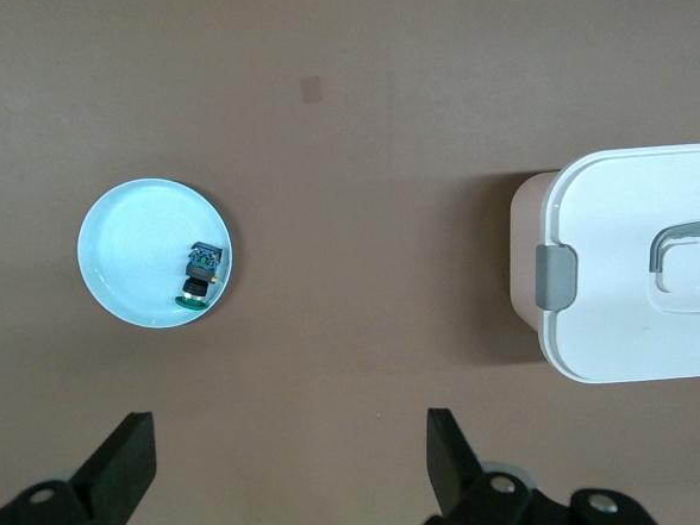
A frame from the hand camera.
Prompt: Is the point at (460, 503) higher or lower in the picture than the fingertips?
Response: lower

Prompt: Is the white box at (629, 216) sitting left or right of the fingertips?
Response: right

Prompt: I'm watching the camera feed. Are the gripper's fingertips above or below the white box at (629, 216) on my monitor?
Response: below

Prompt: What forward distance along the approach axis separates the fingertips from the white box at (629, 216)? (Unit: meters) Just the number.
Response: 0.279

